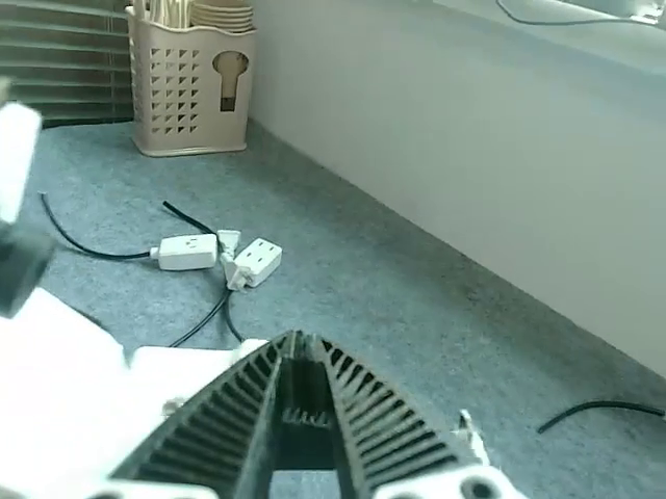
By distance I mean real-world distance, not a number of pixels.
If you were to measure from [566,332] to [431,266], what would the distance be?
0.585ft

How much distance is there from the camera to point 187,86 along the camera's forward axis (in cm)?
73.0

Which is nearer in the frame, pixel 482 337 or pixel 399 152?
pixel 482 337

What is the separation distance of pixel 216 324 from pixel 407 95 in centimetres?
42.0

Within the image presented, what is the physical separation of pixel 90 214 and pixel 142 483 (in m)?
0.584

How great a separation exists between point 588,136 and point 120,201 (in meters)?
0.571

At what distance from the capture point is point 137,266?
20.53 inches

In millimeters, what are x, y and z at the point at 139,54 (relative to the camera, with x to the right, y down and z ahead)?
(-299, -283, 681)

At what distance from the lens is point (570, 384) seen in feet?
1.604

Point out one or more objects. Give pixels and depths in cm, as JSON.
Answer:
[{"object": "beige basket", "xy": [193, 78], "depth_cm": 72.9}]

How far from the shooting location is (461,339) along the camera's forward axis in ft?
1.694

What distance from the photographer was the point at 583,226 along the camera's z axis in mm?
543

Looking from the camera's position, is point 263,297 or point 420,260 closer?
point 263,297

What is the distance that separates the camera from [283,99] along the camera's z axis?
0.877m

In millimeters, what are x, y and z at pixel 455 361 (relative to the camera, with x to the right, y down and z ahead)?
(112, 115, 486)

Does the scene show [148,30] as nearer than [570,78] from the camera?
No

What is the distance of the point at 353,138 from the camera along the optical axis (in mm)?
774

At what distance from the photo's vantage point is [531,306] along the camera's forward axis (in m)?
0.589
